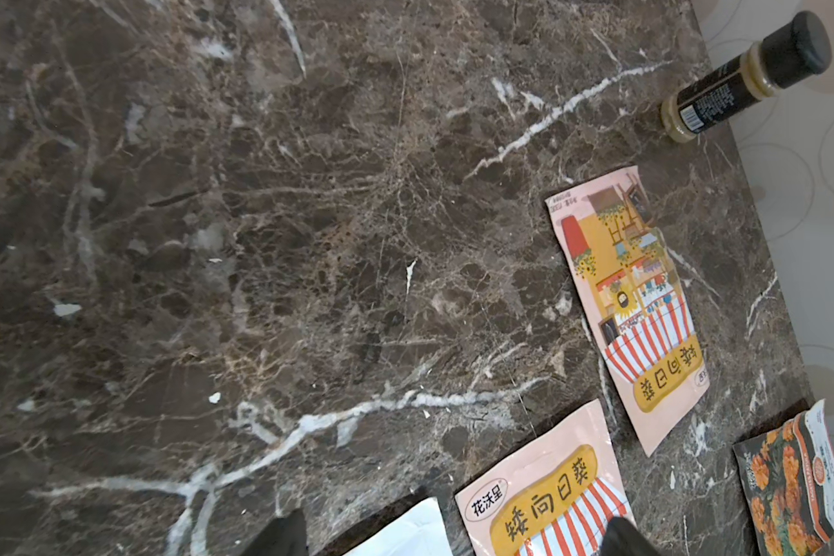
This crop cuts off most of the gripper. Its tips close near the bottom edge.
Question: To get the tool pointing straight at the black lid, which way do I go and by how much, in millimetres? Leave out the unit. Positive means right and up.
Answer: 233, 93

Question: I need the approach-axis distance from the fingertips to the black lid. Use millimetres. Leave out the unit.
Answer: 264

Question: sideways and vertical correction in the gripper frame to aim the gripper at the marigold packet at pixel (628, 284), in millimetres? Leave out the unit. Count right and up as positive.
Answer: 129, -45

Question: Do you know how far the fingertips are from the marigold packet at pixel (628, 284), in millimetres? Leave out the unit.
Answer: 257

